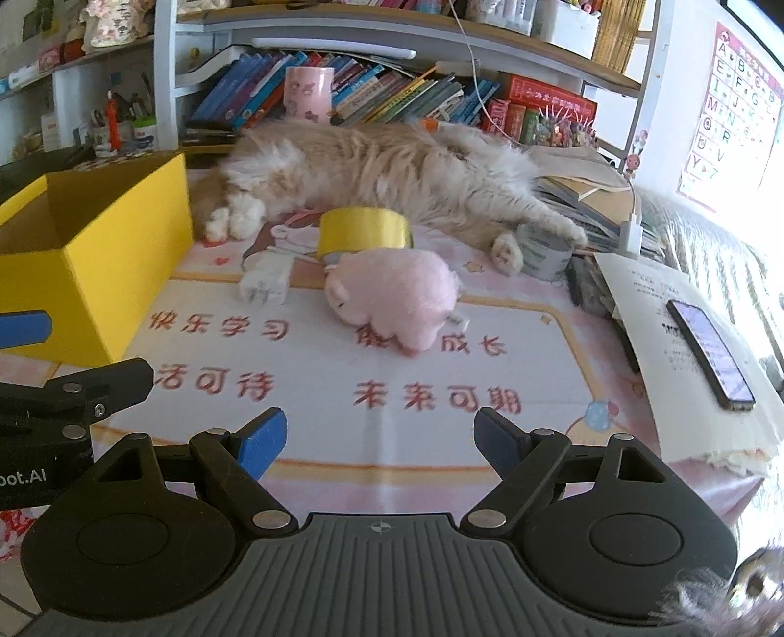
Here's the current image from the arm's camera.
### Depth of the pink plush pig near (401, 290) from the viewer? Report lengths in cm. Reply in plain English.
The distance between the lens and the pink plush pig near (401, 290) is 27.1 cm.

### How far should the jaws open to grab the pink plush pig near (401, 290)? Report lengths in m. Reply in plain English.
In reality, the pink plush pig near (401, 290) is 0.099 m wide.

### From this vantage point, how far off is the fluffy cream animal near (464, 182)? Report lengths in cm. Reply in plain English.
The fluffy cream animal near (464, 182) has a depth from the camera of 46.1 cm.

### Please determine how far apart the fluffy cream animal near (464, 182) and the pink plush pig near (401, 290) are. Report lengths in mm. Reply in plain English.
Going straight from the fluffy cream animal near (464, 182) to the pink plush pig near (401, 290) covers 273 mm.

